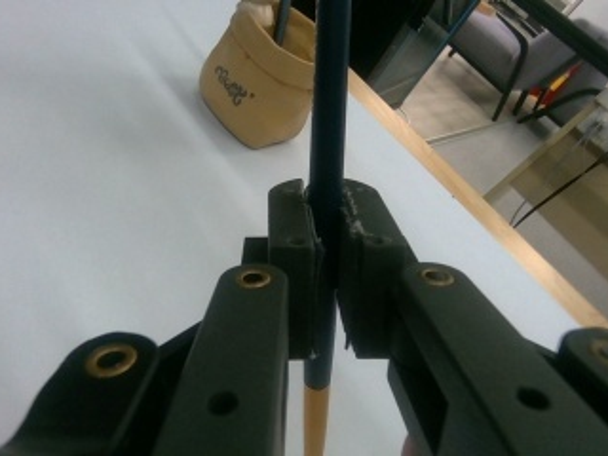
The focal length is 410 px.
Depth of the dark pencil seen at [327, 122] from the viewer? ~9.8 cm
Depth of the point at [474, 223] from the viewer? ~39.5 cm
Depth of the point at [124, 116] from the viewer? ~25.7 cm
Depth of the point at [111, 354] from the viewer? ~6.0 cm
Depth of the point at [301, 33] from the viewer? ~30.1 cm
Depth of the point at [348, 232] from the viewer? ~9.1 cm
